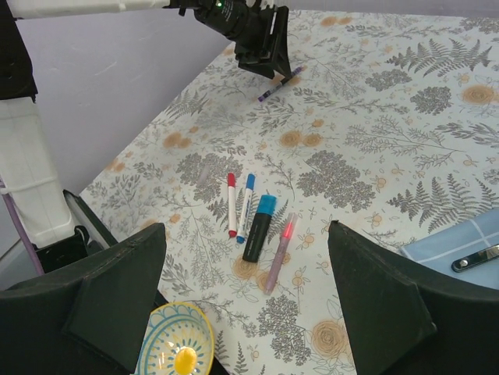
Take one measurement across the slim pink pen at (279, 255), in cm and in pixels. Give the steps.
True size: about 11.7 cm
Edges: (267, 293), (294, 214)
Size in the image = sqrt((294 - 267)^2 + (293 - 214)^2) = 83 px
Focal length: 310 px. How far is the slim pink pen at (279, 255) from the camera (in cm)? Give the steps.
Depth = focal length * true size / size in the image = 310 * 11.7 / 83 = 43.7 cm
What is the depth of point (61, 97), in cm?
63.7
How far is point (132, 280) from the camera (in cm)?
10.7
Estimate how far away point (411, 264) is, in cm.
9.3
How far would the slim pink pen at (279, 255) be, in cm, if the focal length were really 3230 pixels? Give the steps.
Depth = focal length * true size / size in the image = 3230 * 11.7 / 83 = 455.3 cm
